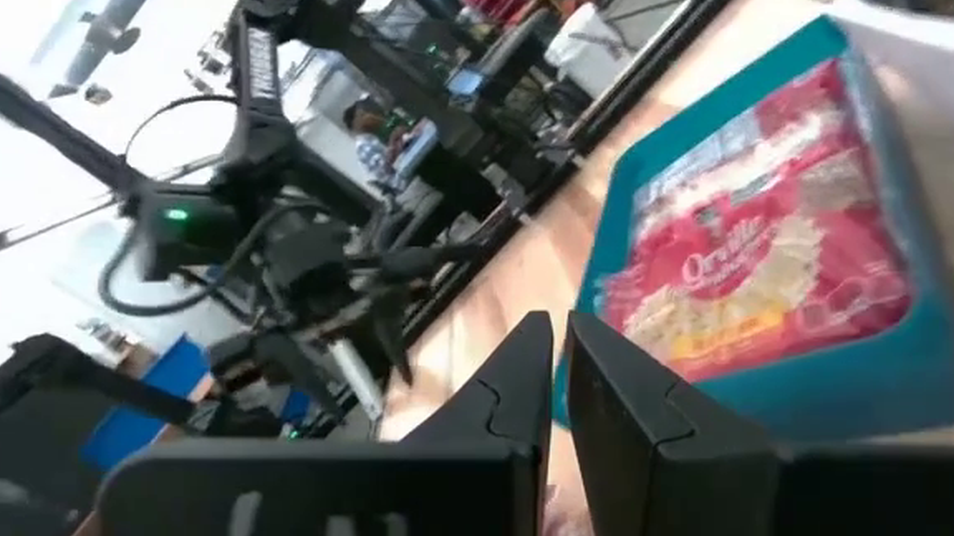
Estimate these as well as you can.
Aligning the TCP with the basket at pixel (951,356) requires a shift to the right.
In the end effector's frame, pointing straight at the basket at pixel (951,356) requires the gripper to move down.
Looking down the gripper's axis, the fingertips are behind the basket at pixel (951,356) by 0.067 m.
